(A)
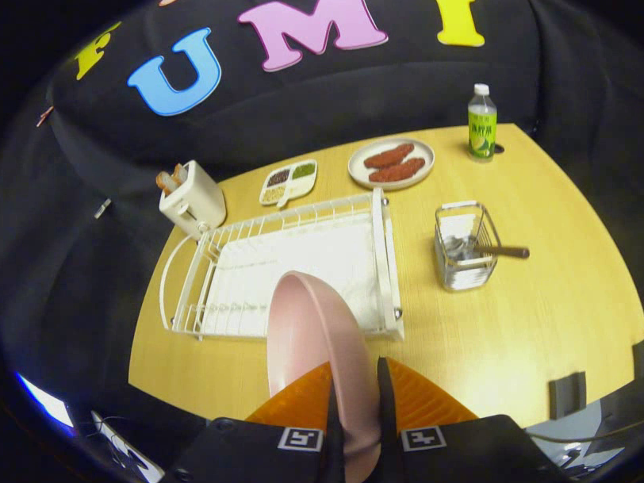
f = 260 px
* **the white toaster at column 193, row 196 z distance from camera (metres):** 0.559
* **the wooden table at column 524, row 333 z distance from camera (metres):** 0.233
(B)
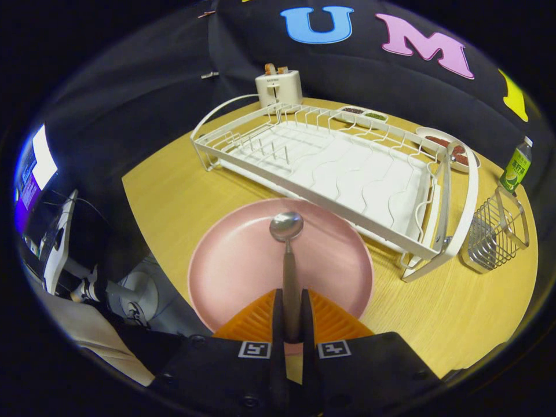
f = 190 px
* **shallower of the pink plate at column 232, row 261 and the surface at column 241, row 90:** pink plate at column 232, row 261
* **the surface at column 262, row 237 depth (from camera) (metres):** 0.227
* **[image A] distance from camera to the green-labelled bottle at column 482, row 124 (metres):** 0.397
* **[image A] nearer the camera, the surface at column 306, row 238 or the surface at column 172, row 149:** surface at column 306, row 238
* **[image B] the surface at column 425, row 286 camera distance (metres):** 0.142
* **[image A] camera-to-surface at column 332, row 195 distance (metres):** 0.568
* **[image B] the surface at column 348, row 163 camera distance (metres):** 0.306
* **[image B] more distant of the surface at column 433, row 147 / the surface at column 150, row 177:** surface at column 150, row 177
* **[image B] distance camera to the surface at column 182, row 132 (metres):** 0.804
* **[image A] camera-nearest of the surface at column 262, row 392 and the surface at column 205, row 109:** surface at column 262, row 392
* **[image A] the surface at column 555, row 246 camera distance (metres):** 0.297
